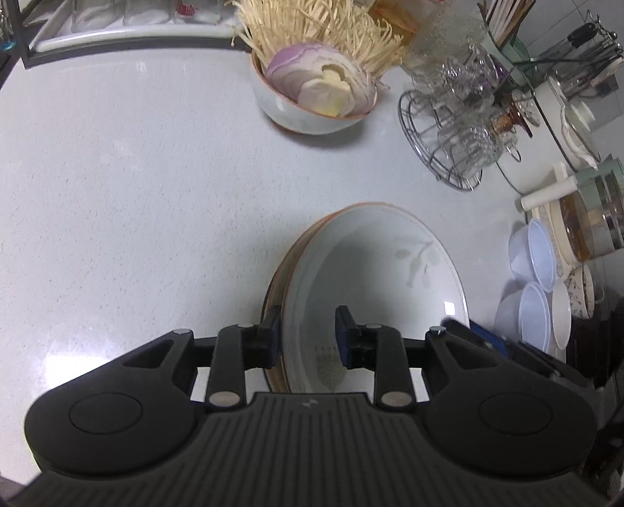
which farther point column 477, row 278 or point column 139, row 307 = point column 477, row 278
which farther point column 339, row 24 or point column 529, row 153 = point column 529, row 153
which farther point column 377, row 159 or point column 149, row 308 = point column 377, row 159
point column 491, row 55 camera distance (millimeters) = 292
